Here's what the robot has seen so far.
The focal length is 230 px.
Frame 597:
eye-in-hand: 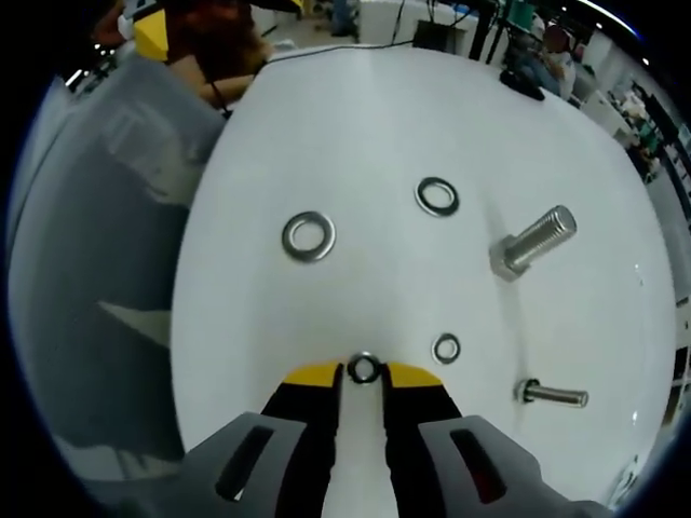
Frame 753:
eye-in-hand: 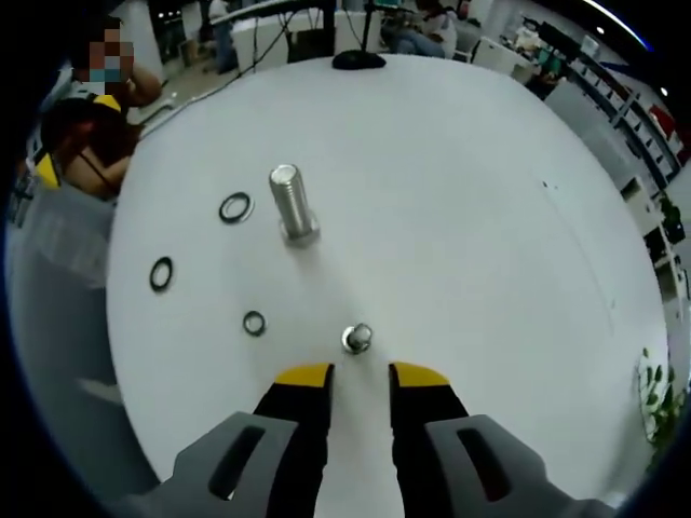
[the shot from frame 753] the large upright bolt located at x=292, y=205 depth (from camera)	14 cm.
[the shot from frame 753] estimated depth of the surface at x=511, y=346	15 cm.
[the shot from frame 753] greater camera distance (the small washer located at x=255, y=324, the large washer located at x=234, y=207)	The large washer.
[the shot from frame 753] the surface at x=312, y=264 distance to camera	17 cm.
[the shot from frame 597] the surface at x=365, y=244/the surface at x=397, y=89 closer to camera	The surface at x=365, y=244.
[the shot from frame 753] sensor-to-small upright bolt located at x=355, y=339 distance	15 cm.
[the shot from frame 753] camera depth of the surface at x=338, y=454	12 cm.
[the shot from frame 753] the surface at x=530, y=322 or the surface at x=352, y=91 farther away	The surface at x=352, y=91.
